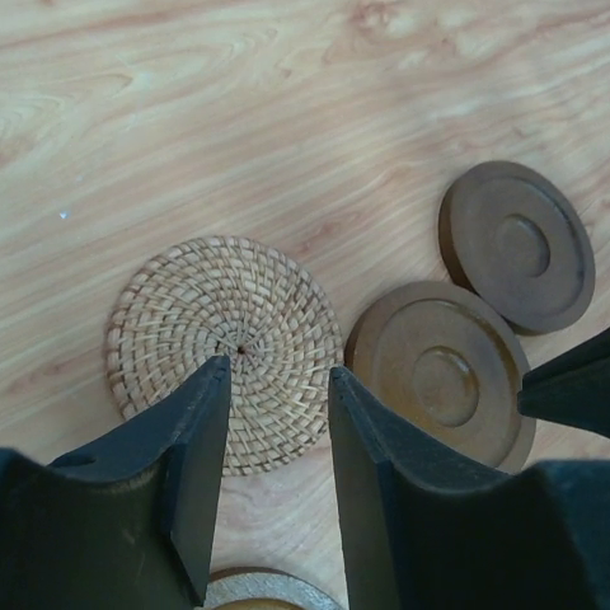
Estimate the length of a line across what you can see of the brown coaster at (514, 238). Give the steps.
True span ≈ 11.1 cm
Edge pixels: (447, 190), (590, 299)
Span in the image = √((590 − 447)² + (299 − 190)²) = 180 px
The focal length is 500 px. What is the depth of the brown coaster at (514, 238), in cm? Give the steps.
Depth = focal length × true span ÷ span in the image = 500 × 11.1 ÷ 180 = 30.8 cm
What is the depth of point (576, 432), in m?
0.280
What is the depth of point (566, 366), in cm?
19.1
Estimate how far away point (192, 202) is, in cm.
23.6
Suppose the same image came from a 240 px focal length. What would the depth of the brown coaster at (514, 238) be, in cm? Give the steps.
Depth = focal length × true span ÷ span in the image = 240 × 11.1 ÷ 180 = 14.8 cm
